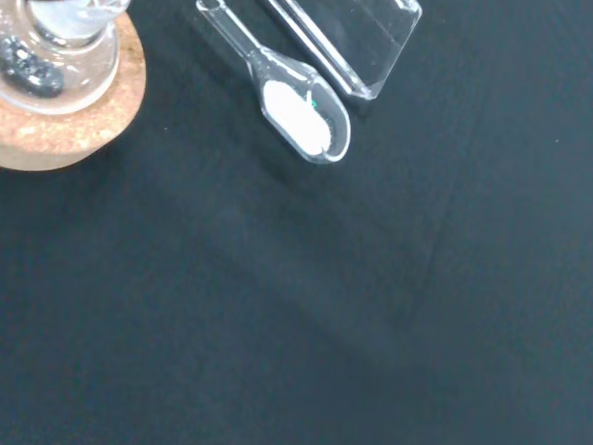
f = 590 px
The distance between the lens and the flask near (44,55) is 20.5 cm.
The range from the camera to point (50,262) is 23.2 cm.
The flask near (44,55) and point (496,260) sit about 33.0 cm from each other.
